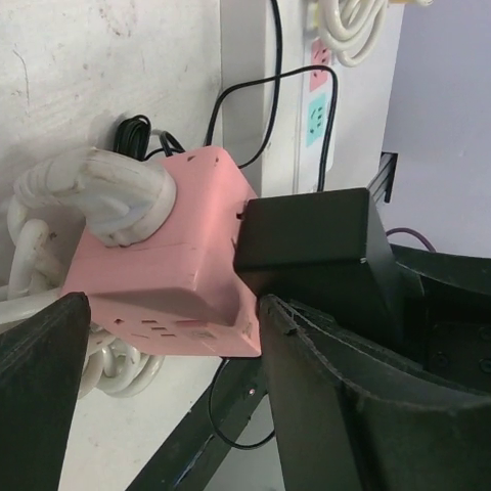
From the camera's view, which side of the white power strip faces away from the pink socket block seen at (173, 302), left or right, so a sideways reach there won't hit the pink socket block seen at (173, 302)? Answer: right
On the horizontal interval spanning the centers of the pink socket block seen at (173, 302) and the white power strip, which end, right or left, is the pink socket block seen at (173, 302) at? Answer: left
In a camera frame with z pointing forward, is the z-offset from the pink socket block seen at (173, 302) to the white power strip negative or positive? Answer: positive
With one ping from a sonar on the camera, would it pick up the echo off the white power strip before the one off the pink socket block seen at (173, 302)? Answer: no
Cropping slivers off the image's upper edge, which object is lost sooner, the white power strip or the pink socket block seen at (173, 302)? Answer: the white power strip
